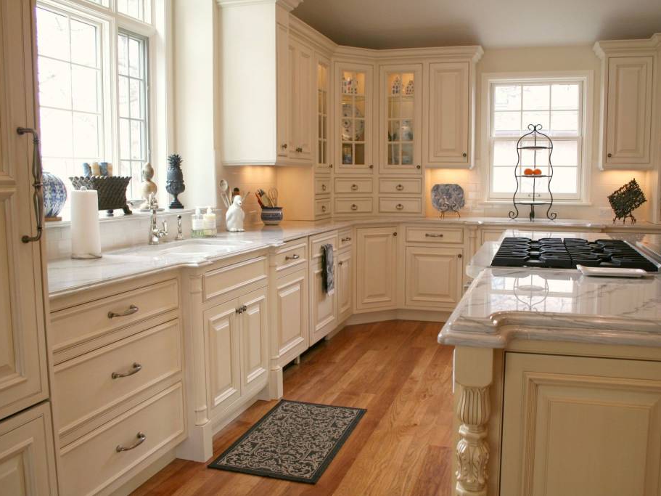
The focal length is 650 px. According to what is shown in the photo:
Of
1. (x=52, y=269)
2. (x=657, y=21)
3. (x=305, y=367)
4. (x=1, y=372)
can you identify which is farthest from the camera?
(x=657, y=21)

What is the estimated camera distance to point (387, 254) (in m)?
5.66

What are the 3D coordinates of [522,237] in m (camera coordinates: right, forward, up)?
(1.04, 3.46, 0.05)

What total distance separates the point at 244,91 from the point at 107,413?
2642 millimetres

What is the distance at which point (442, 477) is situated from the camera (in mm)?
2797

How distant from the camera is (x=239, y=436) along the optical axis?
3.23 metres

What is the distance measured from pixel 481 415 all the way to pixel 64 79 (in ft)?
9.15

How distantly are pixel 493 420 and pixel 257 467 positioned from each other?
1.52 m

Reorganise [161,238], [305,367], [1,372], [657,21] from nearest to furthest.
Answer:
[1,372] < [161,238] < [305,367] < [657,21]

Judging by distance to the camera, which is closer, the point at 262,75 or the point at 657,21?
the point at 262,75

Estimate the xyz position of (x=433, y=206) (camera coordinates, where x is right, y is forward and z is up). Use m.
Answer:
(0.95, 5.95, 0.38)

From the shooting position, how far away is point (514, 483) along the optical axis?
1.68 metres

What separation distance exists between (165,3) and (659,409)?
12.3ft

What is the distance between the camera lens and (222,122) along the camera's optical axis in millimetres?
4494

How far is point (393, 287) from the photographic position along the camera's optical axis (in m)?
5.71

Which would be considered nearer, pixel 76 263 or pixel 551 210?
pixel 76 263

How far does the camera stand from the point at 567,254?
2641mm

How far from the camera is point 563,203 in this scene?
584cm

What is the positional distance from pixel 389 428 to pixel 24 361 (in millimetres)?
2010

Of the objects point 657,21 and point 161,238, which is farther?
point 657,21

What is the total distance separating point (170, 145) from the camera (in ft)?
14.0

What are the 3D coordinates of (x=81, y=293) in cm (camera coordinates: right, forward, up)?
(-85, 222, -15)

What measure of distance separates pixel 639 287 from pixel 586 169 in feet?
13.5
